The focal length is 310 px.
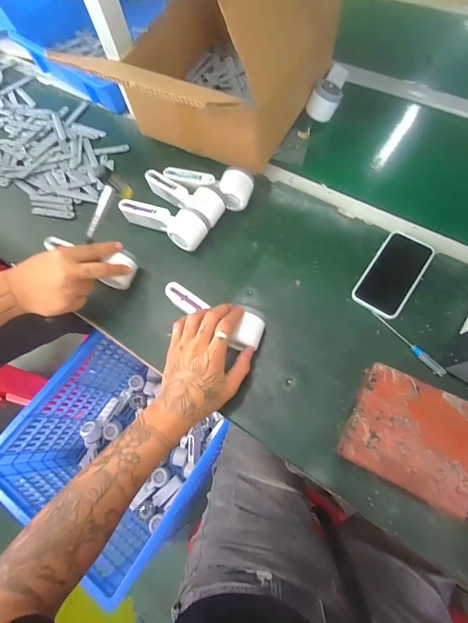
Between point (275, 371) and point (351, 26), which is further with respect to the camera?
point (351, 26)

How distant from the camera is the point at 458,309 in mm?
469

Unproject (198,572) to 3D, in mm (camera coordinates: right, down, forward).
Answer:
(-57, 423, 494)

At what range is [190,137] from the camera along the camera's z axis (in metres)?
0.569

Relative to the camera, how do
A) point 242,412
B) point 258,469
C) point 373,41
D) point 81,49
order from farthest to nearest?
point 373,41 → point 81,49 → point 258,469 → point 242,412

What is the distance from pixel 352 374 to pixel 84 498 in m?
0.373

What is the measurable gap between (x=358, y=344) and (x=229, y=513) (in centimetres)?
36.2

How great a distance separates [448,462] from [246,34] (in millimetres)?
606

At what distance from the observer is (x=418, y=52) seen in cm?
84.7

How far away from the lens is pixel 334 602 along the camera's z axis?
435mm

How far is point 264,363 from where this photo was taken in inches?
18.33

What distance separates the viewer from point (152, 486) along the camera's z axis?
3.378 feet

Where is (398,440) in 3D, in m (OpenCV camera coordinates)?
(0.203, 0.159, 0.377)

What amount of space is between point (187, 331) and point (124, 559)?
74.9 cm

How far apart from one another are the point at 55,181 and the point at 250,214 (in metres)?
0.413

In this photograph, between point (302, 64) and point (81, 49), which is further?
point (81, 49)

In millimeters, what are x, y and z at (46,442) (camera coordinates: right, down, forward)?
(-576, 402, 937)

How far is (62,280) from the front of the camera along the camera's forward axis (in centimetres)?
40.9

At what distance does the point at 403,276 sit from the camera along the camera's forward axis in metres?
0.484

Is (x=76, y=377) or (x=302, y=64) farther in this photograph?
(x=76, y=377)

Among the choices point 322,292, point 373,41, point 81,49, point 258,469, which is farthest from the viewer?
point 373,41

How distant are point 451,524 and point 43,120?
3.450 feet

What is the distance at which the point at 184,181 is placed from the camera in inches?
21.75
